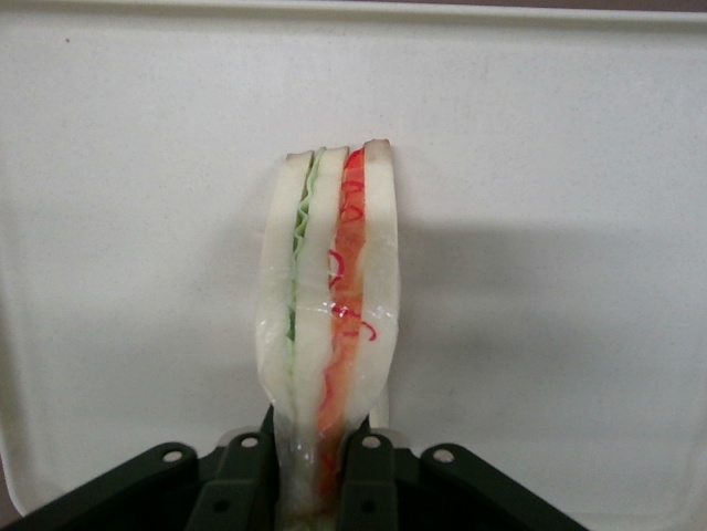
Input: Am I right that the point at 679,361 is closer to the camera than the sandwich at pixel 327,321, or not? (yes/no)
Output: No.
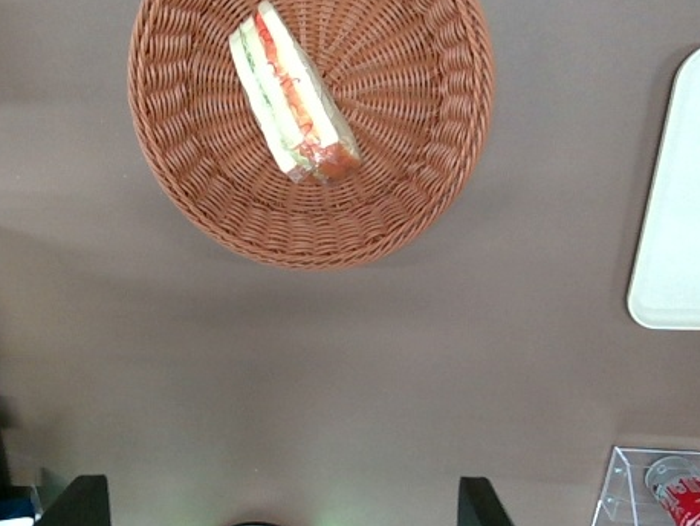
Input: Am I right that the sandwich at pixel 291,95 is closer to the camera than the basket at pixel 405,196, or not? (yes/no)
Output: Yes.
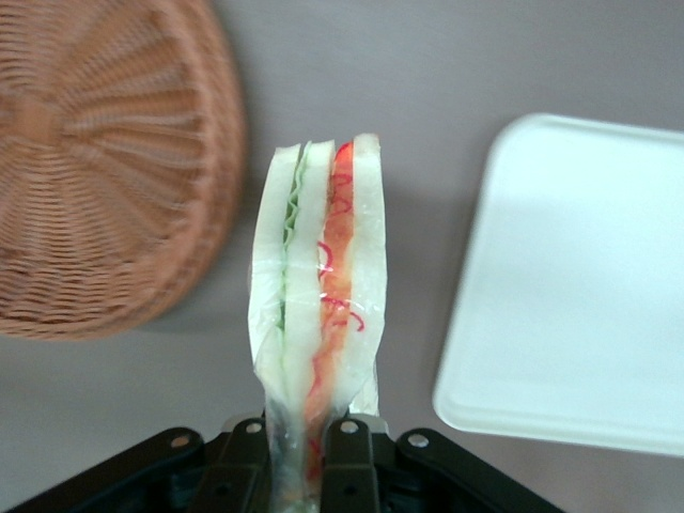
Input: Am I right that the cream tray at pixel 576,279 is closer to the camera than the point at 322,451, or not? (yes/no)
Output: No.
